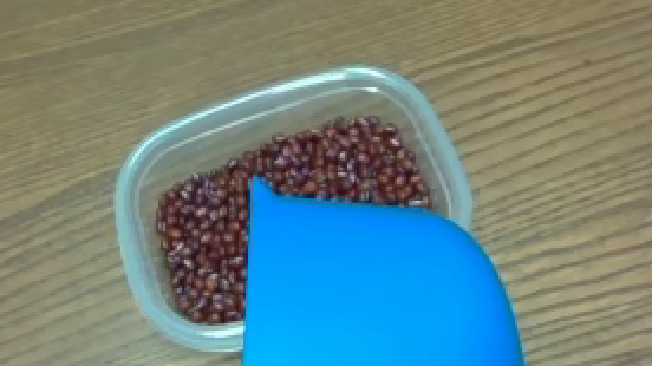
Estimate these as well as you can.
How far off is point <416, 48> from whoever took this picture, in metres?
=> About 0.471 m.
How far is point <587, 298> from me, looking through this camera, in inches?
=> I'd estimate 15.9 in.
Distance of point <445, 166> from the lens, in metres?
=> The camera is 0.360 m from point <445, 166>.
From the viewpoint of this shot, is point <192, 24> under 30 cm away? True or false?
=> False
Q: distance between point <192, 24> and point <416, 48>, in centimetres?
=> Roughly 14.3 cm in a straight line.
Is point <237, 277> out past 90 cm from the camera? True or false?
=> False
